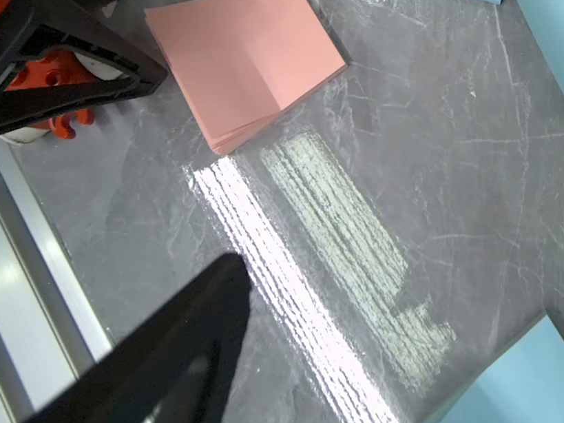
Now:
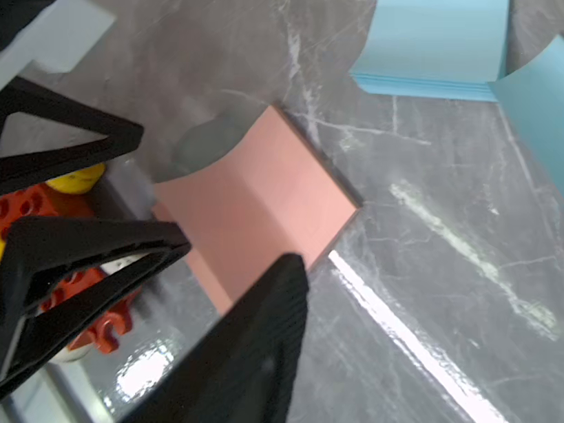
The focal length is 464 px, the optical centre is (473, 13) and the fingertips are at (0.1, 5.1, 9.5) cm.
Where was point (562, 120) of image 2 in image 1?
[551, 27]
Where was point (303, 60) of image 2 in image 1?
out of view
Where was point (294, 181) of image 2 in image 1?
[287, 30]
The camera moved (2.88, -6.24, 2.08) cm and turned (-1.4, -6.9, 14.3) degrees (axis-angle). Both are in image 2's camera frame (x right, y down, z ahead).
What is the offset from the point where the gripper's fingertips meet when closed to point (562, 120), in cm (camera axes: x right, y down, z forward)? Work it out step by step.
In image 1: (551, 27)
Lens distortion: small
Corrected for the turn = (551, 27) rotated by (1.4, 6.9, -14.3) degrees = (609, -11)
Disparity in y = -11 - 120 = -131 px
Pixels from centre = -11 - 13 = -24 px
Depth = (focal length * move down - pixels from centre * move ahead) / disparity = (464 * (-6.24) - (-24) * 2.08) / (-131) = (-2895.36 - (-49.92)) / (-131) = -2845.44 / (-131) = 21.7 cm
Right of the camera: about 4.2 cm
Down from the camera: about 4.7 cm
Offset = (right, down, depth) - fingertips = (4.2, 4.7, 21.7) - (0.1, 5.1, 9.5) = (4.1, -0.4, 12.2) cm
Is that point where the fingertips would close? no
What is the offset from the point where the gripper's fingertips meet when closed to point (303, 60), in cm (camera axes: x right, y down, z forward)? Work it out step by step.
In image 1: out of view, so can't triangulate
Estimated depth: about 27.6 cm
Right of the camera: about -10.1 cm
Down from the camera: about 2.6 cm
Offset = (right, down, depth) - fingertips = (-10.1, 2.6, 27.6) - (0.1, 5.1, 9.5) = (-10.2, -2.5, 18.1) cm
Is that point where the fingertips would close? no
